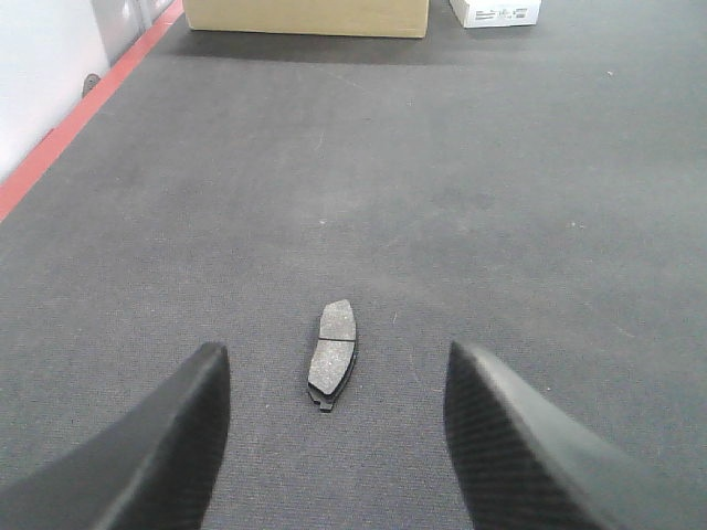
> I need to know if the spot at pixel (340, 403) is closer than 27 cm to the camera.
no
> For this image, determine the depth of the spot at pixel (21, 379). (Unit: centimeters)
about 46.6 cm
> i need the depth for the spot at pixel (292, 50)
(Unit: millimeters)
about 1001 mm
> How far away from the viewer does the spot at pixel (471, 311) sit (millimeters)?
about 512 mm
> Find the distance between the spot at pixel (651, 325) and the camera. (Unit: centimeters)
about 49.4 cm
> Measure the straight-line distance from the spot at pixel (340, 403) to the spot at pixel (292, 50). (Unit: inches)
about 29.2 in
